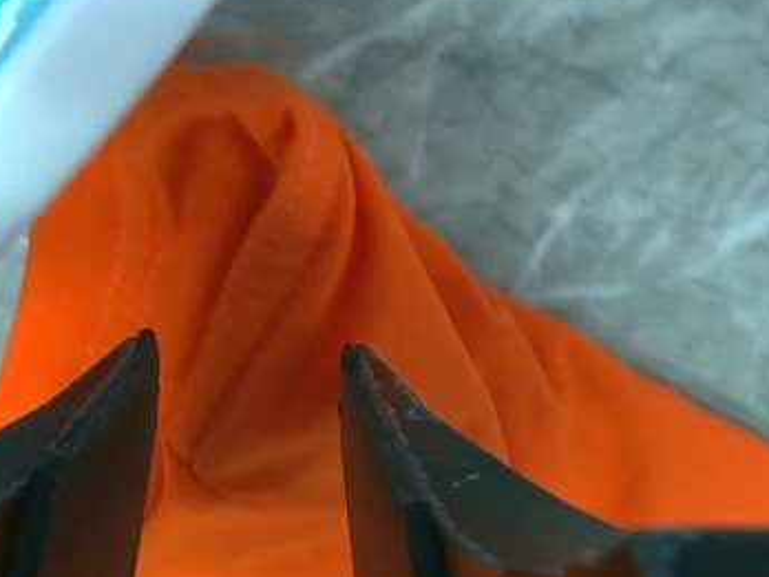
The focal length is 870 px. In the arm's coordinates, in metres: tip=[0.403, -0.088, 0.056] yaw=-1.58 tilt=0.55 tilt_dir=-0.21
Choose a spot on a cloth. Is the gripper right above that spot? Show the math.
Cloth: pixel (233, 224)
Where the gripper would land: (235, 291)
Offset right in the image: about -0.001 m
Offset up in the image: about 0.013 m
Image right, in the arm's axes = (cos(yaw), sin(yaw)) = (cos(-1.58), sin(-1.58)) = (-0.009, -1.000)
Image up, in the arm's axes = (-sin(yaw), cos(yaw)) = (1.000, -0.009)
Move = offset right * image right + offset up * image up = -0.001 * (-0.009, -1.000) + 0.013 * (1.000, -0.009) = (0.013, 0.001) m
Goal = tip + move = (0.403, -0.088) + (0.013, 0.001) = (0.416, -0.087) m
Distance to move = sqrt(0.013^2 + 0.001^2) = 0.013 m
Lined up (within 0.02 m)? 0.013 < 0.02, so yes
